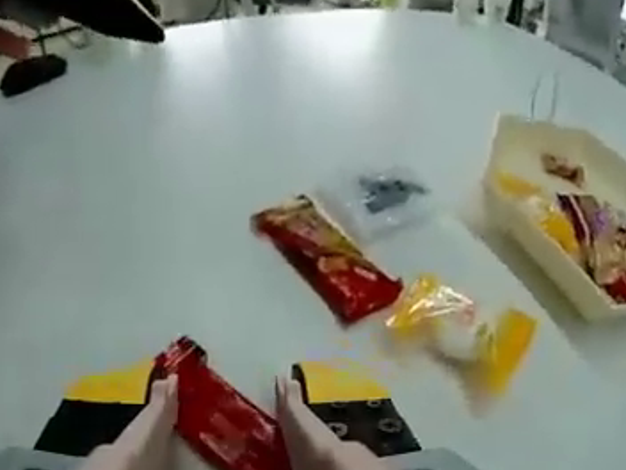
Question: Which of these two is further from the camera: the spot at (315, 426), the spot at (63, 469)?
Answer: the spot at (315, 426)

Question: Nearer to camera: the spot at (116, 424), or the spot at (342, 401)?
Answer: the spot at (116, 424)

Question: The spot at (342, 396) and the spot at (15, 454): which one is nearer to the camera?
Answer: the spot at (15, 454)

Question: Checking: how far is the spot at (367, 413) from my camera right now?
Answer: 3.3 inches

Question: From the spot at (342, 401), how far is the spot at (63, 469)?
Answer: 2.5 inches

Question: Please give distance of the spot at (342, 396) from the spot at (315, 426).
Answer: 0.6 inches

